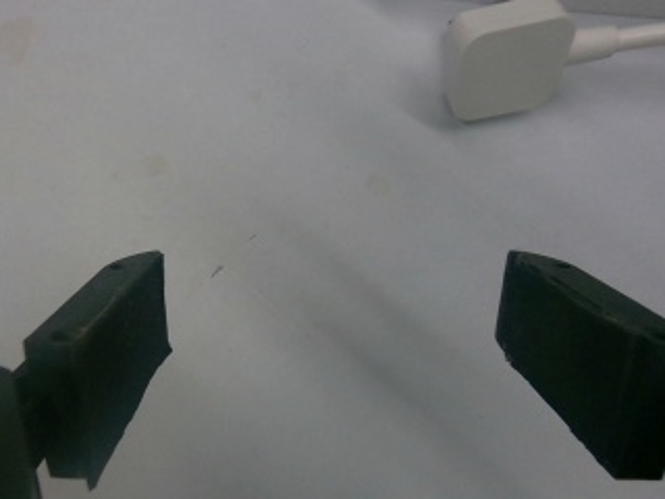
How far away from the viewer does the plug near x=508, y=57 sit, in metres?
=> roughly 0.153 m
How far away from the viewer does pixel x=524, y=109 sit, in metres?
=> roughly 0.174 m
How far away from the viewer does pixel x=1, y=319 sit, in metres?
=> roughly 0.173 m
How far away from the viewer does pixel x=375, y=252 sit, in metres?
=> roughly 0.175 m
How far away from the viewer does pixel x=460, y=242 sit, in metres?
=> roughly 0.176 m
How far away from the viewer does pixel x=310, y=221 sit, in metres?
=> roughly 0.177 m
